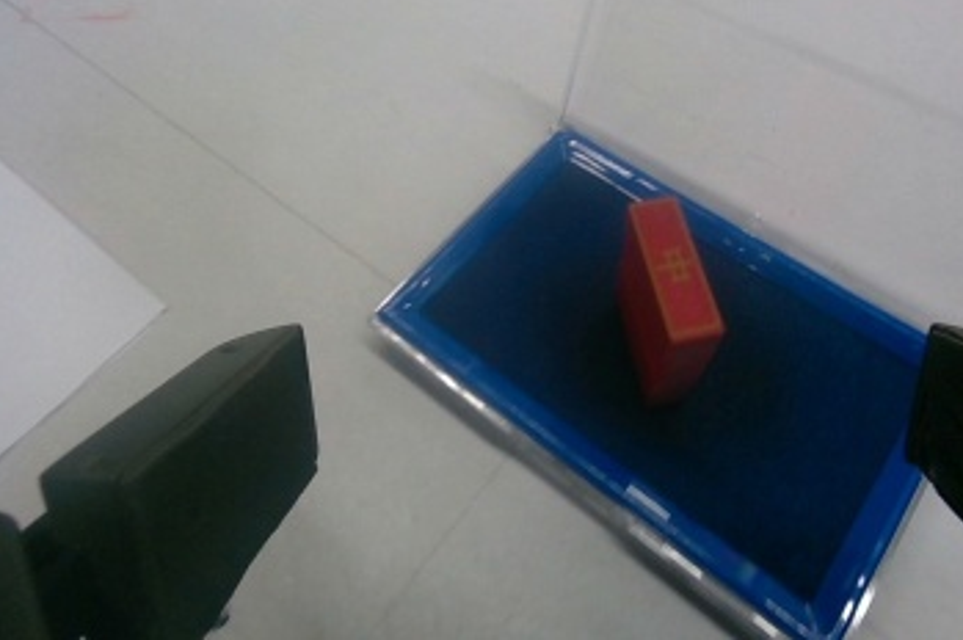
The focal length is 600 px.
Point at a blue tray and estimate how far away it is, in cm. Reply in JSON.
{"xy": [754, 481], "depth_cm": 14.1}
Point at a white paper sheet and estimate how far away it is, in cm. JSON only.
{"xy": [62, 307], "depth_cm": 18.3}
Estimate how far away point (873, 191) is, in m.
0.20
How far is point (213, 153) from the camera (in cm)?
21.0
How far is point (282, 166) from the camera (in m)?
0.21
